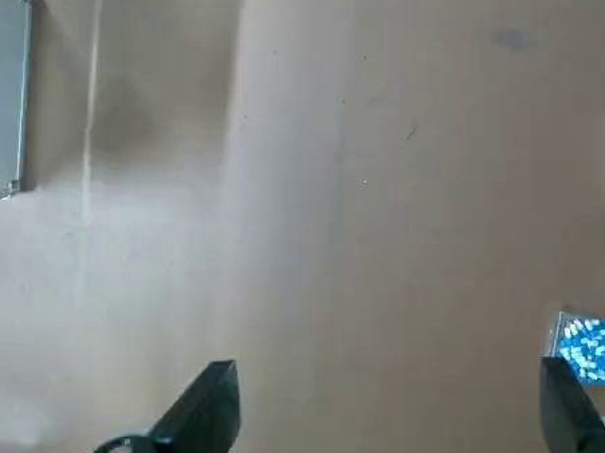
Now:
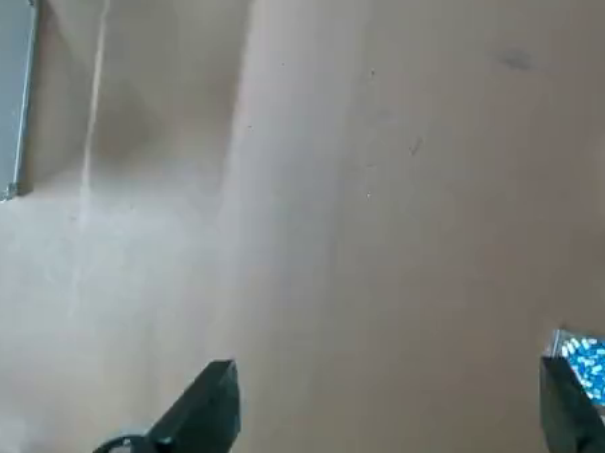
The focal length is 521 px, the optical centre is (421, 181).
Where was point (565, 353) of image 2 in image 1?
[568, 334]
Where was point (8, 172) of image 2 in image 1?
[10, 169]
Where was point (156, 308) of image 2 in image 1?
[160, 301]
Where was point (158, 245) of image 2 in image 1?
[160, 239]
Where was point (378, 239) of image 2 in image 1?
[378, 226]
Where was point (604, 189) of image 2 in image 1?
[603, 169]
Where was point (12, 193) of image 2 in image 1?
[15, 189]
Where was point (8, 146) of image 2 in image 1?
[9, 144]
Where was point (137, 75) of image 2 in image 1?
[133, 70]
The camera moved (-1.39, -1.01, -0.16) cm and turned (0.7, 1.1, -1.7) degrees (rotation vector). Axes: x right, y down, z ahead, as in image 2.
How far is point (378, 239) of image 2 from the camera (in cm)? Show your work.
Same point in image 1: (378, 226)
Lens distortion: small
Corrected for the turn = (378, 226) rotated by (-0.7, -1.1, 1.7) degrees = (366, 231)
Shift in x = 366 - 378 = -12 px
Pixels from centre = 366 - 421 = -55 px
Depth = (focal length * move right - pixels from centre * move ahead) / shift = (521 * (-1.39) - (-55) * (-0.16)) / (-12) = (-724.19 - 8.8) / (-12) = -732.99 / (-12) = 61.1 cm
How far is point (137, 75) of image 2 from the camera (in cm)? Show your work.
Same point in image 1: (133, 70)
Lens distortion: small
Corrected for the turn = (133, 70) rotated by (-0.7, -1.1, 1.7) degrees = (124, 67)
Shift in x = 124 - 137 = -13 px
Pixels from centre = 124 - 421 = -297 px
Depth = (focal length * move right - pixels from centre * move ahead) / shift = (521 * (-1.39) - (-297) * (-0.16)) / (-13) = (-724.19 - 47.52) / (-13) = -771.71 / (-13) = 59.4 cm
